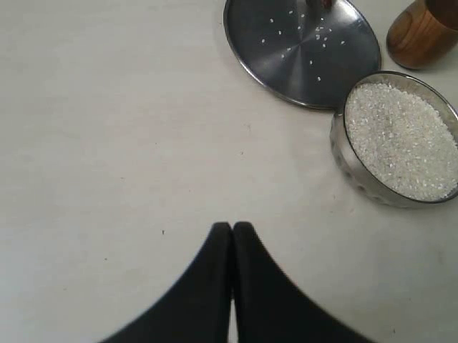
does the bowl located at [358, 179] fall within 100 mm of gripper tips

No.

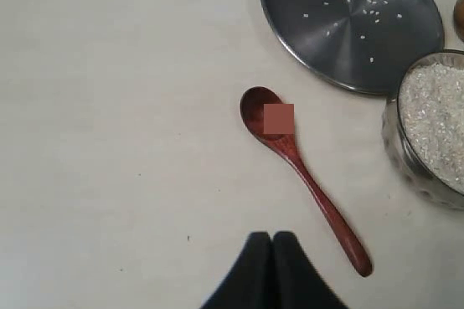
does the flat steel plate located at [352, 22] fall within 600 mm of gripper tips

Yes.

